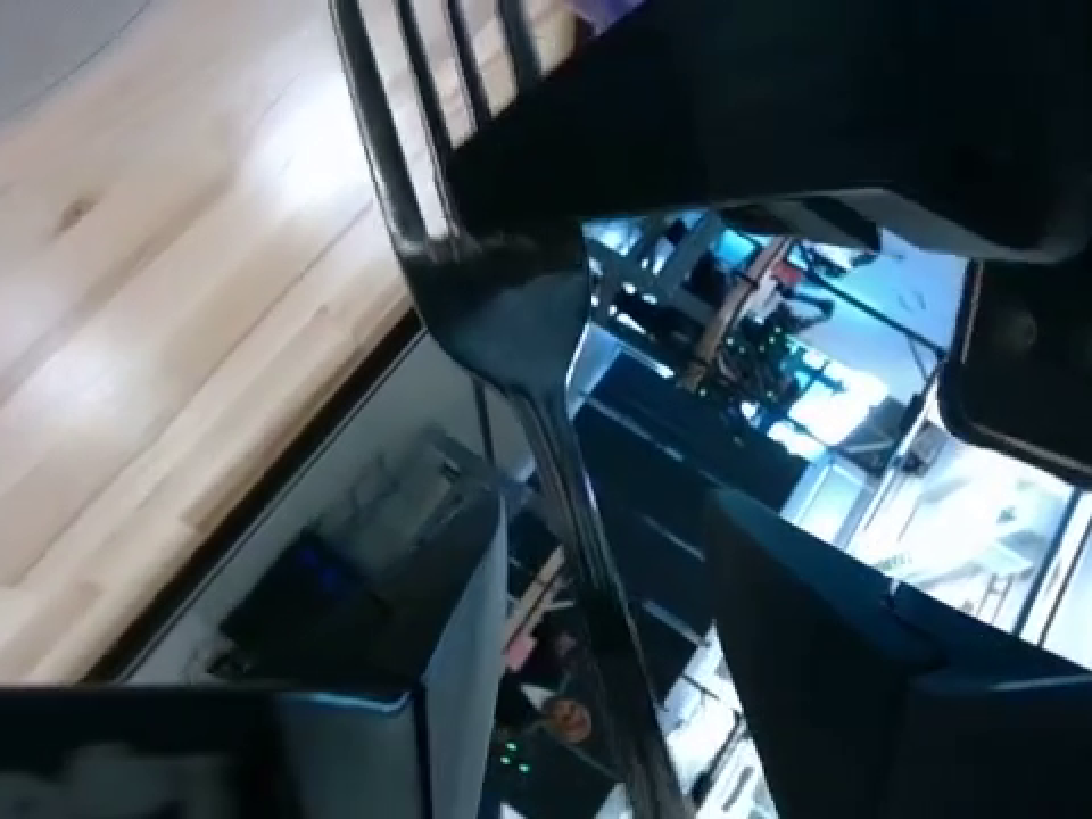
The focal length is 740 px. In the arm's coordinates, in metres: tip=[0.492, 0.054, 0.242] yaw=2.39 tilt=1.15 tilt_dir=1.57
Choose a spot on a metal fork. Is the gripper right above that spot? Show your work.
Metal fork: pixel (497, 285)
Where the gripper would land: (556, 488)
Gap right in the picture: about 0.019 m, after correcting for the viewing angle (in raw pixels, the point is left of the landing spot)
Gap up in the picture: about 0.012 m
Picture right, in the arm's axes = (cos(yaw), sin(yaw)) = (cos(2.39), sin(2.39)) = (-0.731, 0.683)
Picture up, in the arm's axes = (-sin(yaw), cos(yaw)) = (-0.683, -0.731)
Move = gap right * picture right + gap up * picture up = 0.019 * (-0.731, 0.683) + 0.012 * (-0.683, -0.731) = (-0.022, 0.004) m
New position = tip + move = (0.492, 0.054) + (-0.022, 0.004) = (0.470, 0.058) m
Length of the move = sqrt((-0.022)^2 + 0.004^2) = 0.022 m
Lined up (within 0.02 m)? 0.022 >= 0.02, so no
